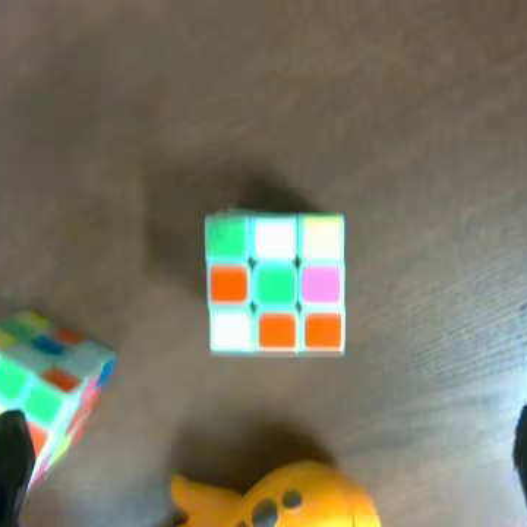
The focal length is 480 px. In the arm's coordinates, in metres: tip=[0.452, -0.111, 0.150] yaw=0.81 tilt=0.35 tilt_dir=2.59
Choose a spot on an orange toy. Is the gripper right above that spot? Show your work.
Orange toy: pixel (305, 495)
Where the gripper would land: (280, 324)
Error right in the picture ≈ 0.012 m
Error up in the picture ≈ -0.080 m
Picture right, in the arm's axes = (cos(yaw), sin(yaw)) = (cos(0.81), sin(0.81)) = (0.689, 0.724)
Picture up, in the arm's axes = (-sin(yaw), cos(yaw)) = (-0.724, 0.689)
Move = error right × picture right + error up × picture up = 0.012 × (0.689, 0.724) + (-0.080) × (-0.724, 0.689) = (0.066, -0.046) m
Target = tip + move = (0.452, -0.111) + (0.066, -0.046) = (0.518, -0.157) m
Distance to move = √(0.066² + (-0.046)²) = 0.080 m
Lined up (within 0.02 m)? 0.080 ≥ 0.02, so no
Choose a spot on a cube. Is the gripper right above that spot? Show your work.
Cube: pixel (275, 270)
Where the gripper would land: (280, 324)
Error right in the picture ≈ -0.002 m
Error up in the picture ≈ 0.022 m
Picture right, in the arm's axes = (cos(yaw), sin(yaw)) = (cos(0.81), sin(0.81)) = (0.689, 0.724)
Picture up, in the arm's axes = (-sin(yaw), cos(yaw)) = (-0.724, 0.689)
Move = error right × picture right + error up × picture up = -0.002 × (0.689, 0.724) + 0.022 × (-0.724, 0.689) = (-0.017, 0.014) m
Target = tip + move = (0.452, -0.111) + (-0.017, 0.014) = (0.435, -0.097) m
Distance to move = √((-0.017)² + 0.014²) = 0.022 m
Lined up (within 0.02 m)? 0.022 ≥ 0.02, so no
